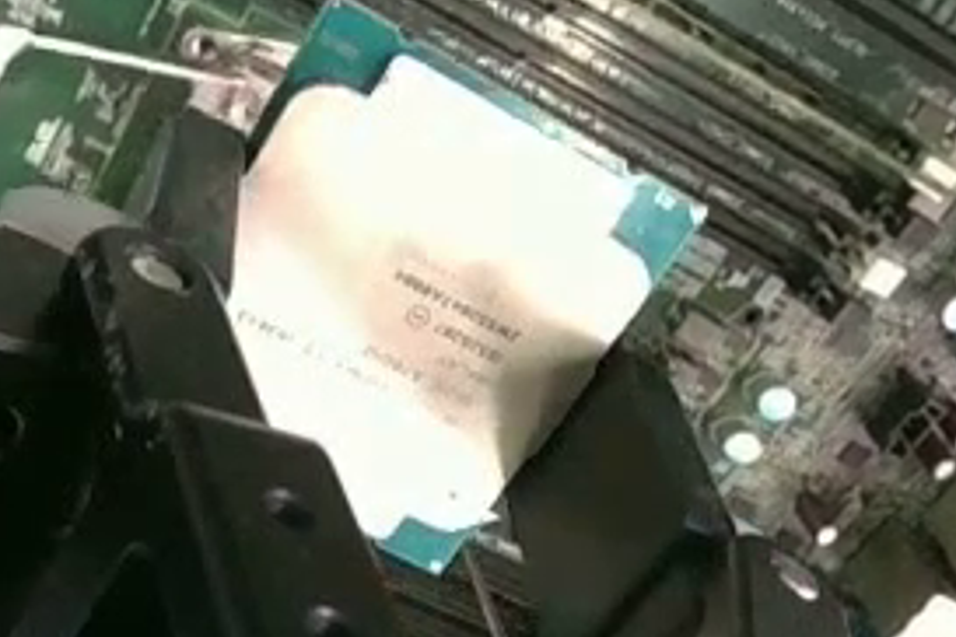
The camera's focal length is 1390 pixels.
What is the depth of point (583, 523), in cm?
14.1
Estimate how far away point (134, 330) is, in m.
0.102
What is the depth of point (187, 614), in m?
0.080
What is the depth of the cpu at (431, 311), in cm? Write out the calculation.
Physical size: about 4.2 cm
Edge pixels: (239, 199), (577, 397)
Size in pixels = sqrt((577 - 239)^2 + (397 - 199)^2) = 392 px
Depth = focal length * physical size / size in pixels = 1390 * 4.2 / 392 = 14.9 cm
